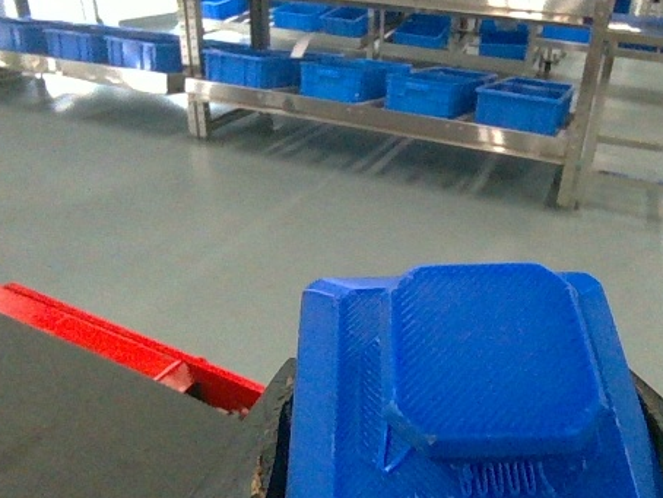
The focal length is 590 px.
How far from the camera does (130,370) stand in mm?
479

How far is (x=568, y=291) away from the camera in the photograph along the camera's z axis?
0.245 feet

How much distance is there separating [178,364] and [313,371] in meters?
0.439

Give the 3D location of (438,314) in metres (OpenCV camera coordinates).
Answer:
(0.013, 0.008, 0.073)

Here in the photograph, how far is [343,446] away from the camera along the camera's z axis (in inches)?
2.69

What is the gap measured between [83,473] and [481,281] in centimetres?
39.1

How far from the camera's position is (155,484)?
1.274 feet

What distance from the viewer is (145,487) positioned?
386mm

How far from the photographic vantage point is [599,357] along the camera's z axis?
75 millimetres

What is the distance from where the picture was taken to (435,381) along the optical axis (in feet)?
0.216

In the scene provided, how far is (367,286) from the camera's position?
0.082m

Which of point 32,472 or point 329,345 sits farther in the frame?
point 32,472

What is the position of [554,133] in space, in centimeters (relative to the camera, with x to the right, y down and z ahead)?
(91.9, -47.8, 236.0)

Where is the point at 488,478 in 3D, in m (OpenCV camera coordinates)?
(0.017, 0.025, 0.064)

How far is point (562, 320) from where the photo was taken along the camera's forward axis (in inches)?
2.80

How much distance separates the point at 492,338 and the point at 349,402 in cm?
1.9

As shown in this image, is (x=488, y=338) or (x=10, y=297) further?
(x=10, y=297)

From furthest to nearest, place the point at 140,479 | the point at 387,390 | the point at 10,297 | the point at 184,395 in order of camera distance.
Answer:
1. the point at 10,297
2. the point at 184,395
3. the point at 140,479
4. the point at 387,390

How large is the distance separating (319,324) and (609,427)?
0.127ft

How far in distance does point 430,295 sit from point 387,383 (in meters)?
0.014

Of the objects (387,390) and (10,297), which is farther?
(10,297)

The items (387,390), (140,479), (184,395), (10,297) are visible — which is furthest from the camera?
(10,297)
